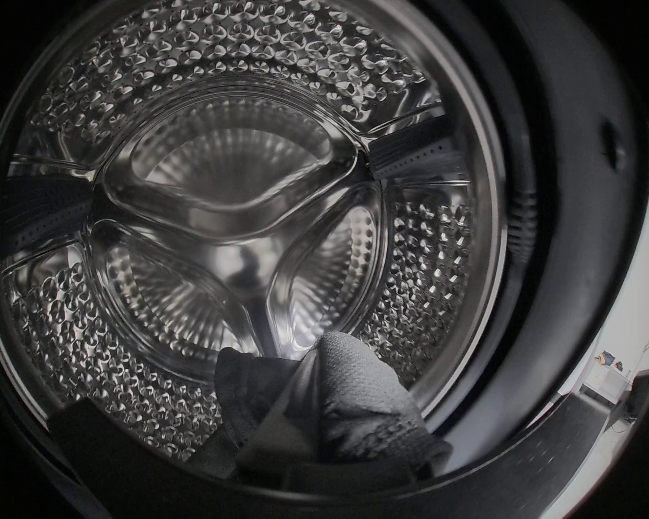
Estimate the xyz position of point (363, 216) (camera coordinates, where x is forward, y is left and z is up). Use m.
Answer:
(0.311, -0.071, 0.076)

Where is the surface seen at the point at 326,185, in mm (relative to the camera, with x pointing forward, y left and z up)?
(255, -3, 111)

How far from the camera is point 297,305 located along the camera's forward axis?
0.268m

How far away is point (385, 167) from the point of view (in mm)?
232

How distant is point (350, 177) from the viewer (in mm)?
274

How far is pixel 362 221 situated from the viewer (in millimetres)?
313

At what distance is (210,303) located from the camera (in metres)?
0.224

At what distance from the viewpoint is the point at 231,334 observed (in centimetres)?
24.9

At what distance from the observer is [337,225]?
0.961ft

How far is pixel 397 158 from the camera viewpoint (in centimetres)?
20.8

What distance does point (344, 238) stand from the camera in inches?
12.16
